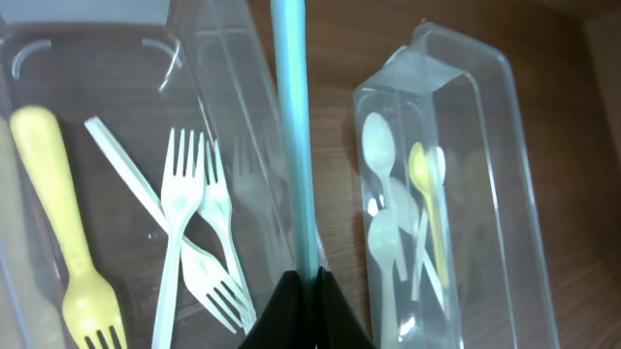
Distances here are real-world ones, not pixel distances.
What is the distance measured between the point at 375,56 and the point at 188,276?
0.962ft

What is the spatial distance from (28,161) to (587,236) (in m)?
0.771

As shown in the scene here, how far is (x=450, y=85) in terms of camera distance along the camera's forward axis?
33.5cm

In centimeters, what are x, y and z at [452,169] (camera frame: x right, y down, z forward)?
(16.6, -0.7, 36.8)

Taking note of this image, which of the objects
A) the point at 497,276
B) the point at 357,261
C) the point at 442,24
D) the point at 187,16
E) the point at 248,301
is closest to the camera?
the point at 187,16

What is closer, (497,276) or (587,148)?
(497,276)

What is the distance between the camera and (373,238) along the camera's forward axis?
297 mm

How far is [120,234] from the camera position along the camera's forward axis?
0.669ft

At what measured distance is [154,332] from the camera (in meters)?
0.203

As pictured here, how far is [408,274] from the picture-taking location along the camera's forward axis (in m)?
0.316

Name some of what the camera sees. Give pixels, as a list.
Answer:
- light blue plastic utensil handle (292, 127)

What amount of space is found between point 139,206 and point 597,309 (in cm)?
71.0

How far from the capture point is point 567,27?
68.4 centimetres

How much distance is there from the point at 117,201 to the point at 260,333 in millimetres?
188

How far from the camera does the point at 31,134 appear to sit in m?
0.180

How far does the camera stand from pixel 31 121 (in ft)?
0.593

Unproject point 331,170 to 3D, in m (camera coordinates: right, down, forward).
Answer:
(0.019, -0.005, 0.299)

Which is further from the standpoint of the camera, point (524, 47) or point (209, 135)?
point (524, 47)
